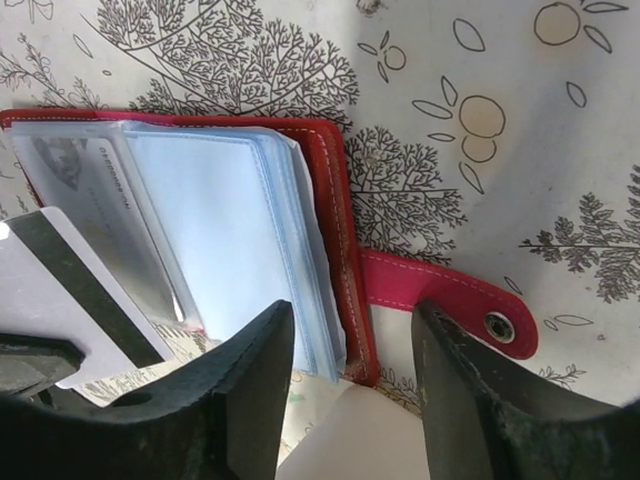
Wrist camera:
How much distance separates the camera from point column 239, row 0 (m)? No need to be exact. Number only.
0.13
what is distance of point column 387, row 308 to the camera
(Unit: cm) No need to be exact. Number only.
16
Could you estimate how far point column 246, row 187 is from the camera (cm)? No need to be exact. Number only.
14
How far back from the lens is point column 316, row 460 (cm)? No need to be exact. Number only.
16
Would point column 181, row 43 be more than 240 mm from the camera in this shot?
No.
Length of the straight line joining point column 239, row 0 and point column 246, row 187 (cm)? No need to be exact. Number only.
5
